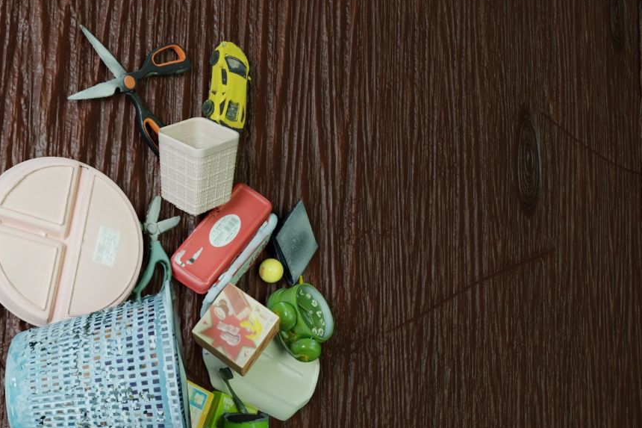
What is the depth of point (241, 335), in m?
0.980
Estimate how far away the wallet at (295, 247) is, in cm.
117.7
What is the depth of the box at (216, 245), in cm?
107.5
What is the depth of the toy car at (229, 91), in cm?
109.7
